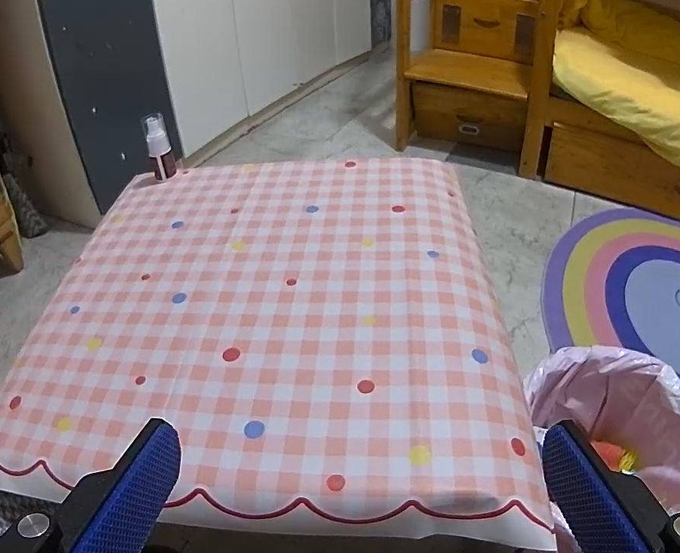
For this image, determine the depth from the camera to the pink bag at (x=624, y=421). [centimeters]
54.5 centimeters
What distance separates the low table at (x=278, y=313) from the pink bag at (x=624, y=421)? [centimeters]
49.1 centimeters
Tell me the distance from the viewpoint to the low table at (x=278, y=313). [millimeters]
410 millimeters
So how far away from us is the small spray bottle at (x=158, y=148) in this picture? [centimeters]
59.9 centimeters
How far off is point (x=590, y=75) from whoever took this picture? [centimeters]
112.7 centimeters
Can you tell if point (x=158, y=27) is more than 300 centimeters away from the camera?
no
